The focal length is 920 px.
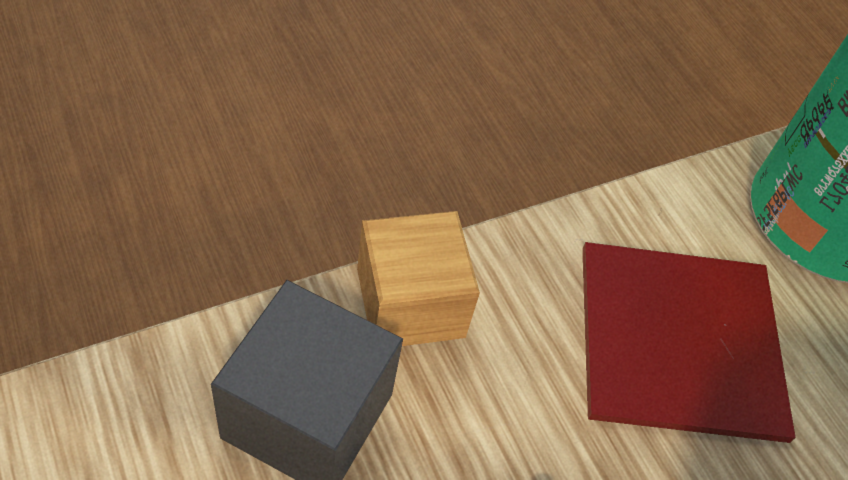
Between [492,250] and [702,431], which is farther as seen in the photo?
[492,250]

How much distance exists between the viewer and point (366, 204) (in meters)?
1.44

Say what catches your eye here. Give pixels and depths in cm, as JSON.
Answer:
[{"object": "block", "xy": [417, 277], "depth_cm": 29.8}]

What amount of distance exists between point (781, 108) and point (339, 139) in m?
0.81

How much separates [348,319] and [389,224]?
0.04 meters

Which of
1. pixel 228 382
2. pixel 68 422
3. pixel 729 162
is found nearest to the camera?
pixel 228 382

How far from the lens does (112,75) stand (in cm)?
152.8

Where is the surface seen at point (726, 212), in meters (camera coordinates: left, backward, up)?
(-0.123, -0.372, 0.011)

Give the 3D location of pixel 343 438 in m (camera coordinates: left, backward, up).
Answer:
(0.023, -0.257, -0.056)

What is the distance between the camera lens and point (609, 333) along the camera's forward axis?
1.076ft

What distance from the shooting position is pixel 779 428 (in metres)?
0.31

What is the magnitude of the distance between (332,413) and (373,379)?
1.6 centimetres

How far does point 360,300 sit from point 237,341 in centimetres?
4.6

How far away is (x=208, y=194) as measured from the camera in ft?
4.63

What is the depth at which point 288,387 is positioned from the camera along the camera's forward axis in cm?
26.3

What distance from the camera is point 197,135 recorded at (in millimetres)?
1476

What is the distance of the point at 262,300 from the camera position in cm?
32.5

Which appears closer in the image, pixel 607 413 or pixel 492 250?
pixel 607 413
